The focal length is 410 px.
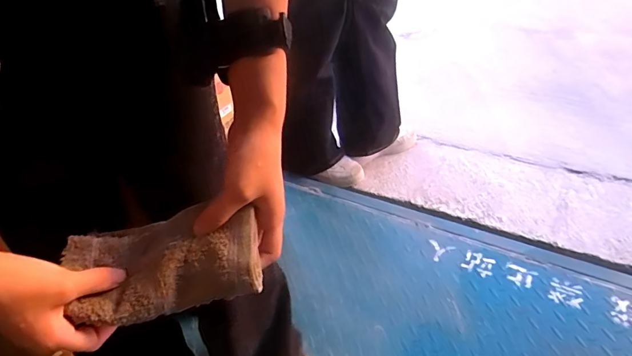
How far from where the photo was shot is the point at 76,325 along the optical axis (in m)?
0.323

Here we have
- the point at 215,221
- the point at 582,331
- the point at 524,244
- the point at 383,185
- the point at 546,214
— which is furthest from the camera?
the point at 383,185

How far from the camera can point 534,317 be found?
82.4cm

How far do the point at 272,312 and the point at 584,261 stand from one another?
734 mm

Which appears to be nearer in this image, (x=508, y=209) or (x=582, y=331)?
(x=582, y=331)

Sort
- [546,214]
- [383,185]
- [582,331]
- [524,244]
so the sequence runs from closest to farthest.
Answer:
1. [582,331]
2. [524,244]
3. [546,214]
4. [383,185]

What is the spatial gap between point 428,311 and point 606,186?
687 millimetres

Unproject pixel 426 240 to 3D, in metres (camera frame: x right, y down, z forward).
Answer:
(0.272, 0.155, 1.012)

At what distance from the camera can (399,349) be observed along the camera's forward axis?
79.2 centimetres

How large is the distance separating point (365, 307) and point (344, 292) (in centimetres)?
6.1

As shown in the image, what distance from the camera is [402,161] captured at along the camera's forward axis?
1.344m

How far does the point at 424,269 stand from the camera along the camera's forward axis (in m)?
0.943

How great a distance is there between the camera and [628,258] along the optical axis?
94.1 centimetres

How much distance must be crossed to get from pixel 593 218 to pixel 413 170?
1.613ft

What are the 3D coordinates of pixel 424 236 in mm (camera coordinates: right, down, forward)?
(272, 146, 1027)

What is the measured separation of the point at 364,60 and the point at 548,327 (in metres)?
0.772

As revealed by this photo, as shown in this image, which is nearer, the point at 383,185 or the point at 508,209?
the point at 508,209

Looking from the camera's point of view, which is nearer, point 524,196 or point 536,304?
point 536,304

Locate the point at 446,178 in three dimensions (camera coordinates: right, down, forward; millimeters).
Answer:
(405, 3, 1269)

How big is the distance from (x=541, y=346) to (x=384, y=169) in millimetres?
683

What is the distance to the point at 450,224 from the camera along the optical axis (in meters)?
1.059

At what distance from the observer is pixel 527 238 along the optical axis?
3.326 ft

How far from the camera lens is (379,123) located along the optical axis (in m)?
1.255
